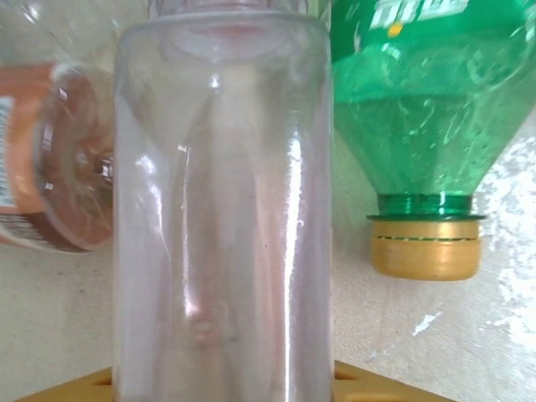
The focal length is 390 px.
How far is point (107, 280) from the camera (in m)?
0.154
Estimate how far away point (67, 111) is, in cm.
9.5
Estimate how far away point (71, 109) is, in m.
0.095
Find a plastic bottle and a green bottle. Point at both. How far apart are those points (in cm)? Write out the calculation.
Plastic bottle: at (224, 94), depth ≈ 6.5 cm
Green bottle: at (435, 76), depth ≈ 9.6 cm
Difference in the image plane ≈ 5.6 cm
Depth difference = 9.6 - 6.5 = 3.1 cm
Total distance = √(difference in the image plane² + depth difference²) = √(5.6² + 3.1²) = 6.4 cm
